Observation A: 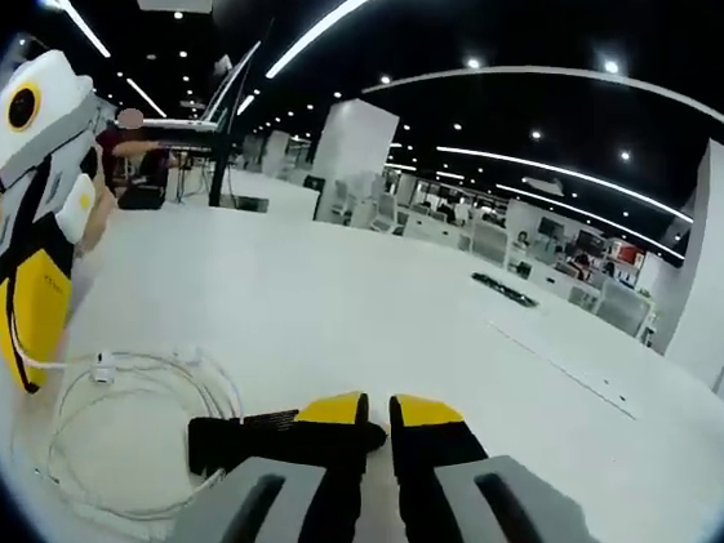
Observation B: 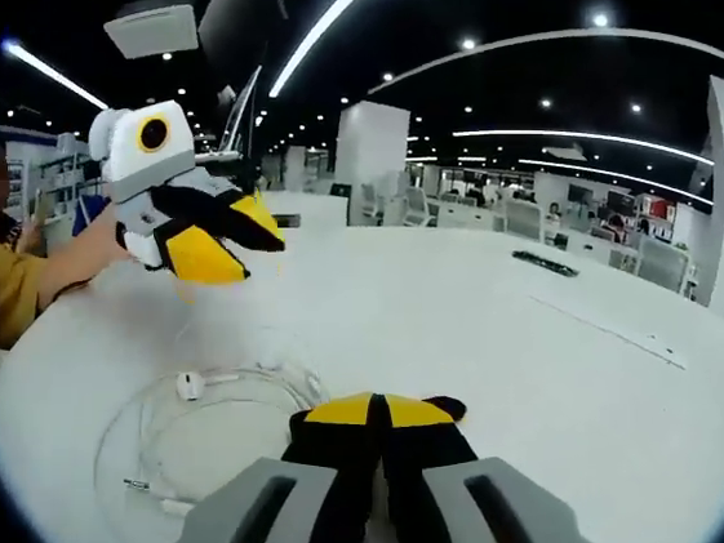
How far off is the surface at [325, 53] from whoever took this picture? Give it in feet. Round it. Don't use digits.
Nine feet.
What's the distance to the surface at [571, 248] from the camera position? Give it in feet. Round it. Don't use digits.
Six feet.
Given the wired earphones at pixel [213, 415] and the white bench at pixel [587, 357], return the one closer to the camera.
The wired earphones.
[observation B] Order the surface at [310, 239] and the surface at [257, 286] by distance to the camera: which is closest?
The surface at [257, 286].
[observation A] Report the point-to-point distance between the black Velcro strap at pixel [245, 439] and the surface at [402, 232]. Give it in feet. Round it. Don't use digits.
Eleven feet.
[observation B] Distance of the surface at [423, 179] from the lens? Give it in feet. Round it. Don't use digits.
Sixteen feet.
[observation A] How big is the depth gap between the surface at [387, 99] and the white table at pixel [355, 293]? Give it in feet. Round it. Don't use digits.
Thirteen feet.
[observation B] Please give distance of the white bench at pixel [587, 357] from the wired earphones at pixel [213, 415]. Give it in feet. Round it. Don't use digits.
One foot.
